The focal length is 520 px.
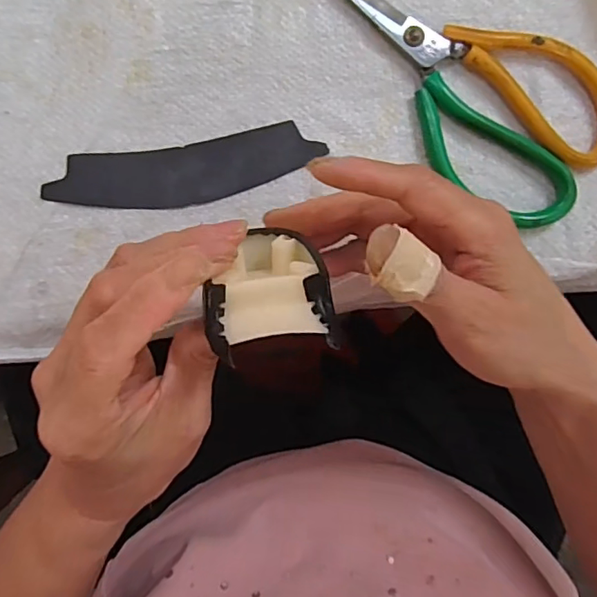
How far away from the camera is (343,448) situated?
0.362m

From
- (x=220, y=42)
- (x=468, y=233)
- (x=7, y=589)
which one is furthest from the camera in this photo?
(x=220, y=42)

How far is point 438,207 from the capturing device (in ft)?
0.642

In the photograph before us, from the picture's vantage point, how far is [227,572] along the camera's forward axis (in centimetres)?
27.1

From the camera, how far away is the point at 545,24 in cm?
27.8

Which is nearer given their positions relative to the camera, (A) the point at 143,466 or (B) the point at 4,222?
(A) the point at 143,466

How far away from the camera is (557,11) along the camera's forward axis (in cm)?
27.8

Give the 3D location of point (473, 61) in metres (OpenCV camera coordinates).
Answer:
(0.096, -0.133, 0.272)

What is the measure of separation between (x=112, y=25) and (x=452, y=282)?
9.06 inches

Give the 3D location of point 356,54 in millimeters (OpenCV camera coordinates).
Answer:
(33, -142, 276)

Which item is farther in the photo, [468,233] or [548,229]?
[548,229]

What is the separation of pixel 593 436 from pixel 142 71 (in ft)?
0.918

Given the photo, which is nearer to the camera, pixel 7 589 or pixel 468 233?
pixel 468 233

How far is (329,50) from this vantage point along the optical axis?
27.5 centimetres

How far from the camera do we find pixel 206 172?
0.278 metres

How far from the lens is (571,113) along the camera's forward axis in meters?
0.284

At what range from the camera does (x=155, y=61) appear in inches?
10.58

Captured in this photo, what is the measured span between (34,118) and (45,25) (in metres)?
0.056

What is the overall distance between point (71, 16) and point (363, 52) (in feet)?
0.564

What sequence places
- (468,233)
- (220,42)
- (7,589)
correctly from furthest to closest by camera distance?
(220,42) → (7,589) → (468,233)

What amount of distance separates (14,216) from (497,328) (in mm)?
249

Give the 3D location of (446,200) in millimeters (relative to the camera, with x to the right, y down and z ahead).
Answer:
(55, -40, 195)

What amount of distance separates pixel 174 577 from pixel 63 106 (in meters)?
0.245
